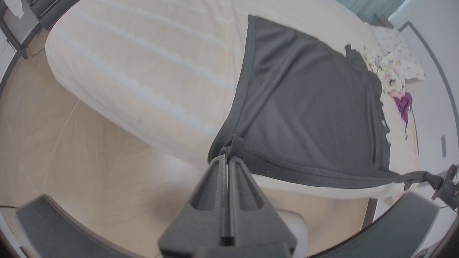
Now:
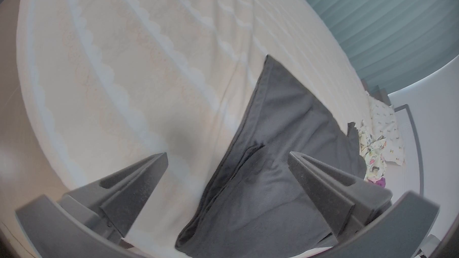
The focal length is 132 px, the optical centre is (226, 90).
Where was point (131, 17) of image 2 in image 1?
[159, 22]
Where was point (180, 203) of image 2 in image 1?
[226, 97]
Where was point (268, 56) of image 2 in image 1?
[249, 15]
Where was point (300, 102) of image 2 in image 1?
[284, 35]
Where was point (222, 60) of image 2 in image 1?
[220, 26]
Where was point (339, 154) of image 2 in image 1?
[339, 67]
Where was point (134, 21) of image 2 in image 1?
[162, 24]
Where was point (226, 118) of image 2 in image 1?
[235, 51]
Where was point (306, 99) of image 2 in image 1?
[289, 32]
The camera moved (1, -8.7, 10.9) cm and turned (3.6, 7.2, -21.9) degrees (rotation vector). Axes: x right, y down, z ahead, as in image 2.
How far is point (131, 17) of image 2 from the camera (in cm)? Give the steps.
Match in image 1: (159, 22)
Lens distortion: too large to triangulate
Depth ≈ 13.4 cm
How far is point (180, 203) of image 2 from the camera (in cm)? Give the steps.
Match in image 1: (226, 97)
Lens distortion: too large to triangulate
Depth ≈ 9.6 cm
